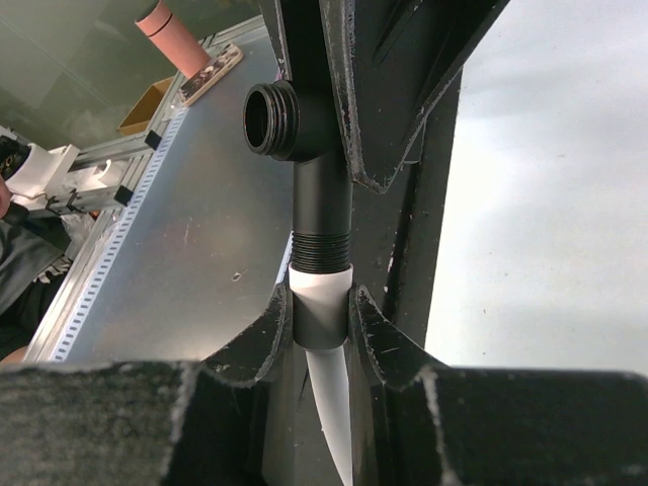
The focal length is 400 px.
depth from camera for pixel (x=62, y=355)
around 55.3 centimetres
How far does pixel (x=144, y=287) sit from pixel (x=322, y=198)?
around 48.9 centimetres
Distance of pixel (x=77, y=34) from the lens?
around 154.8 centimetres
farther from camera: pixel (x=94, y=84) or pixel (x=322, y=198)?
pixel (x=94, y=84)
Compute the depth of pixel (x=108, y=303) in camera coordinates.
around 56.0 centimetres
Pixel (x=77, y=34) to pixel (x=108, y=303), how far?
around 151.0 centimetres
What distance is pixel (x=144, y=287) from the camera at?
around 53.7 centimetres
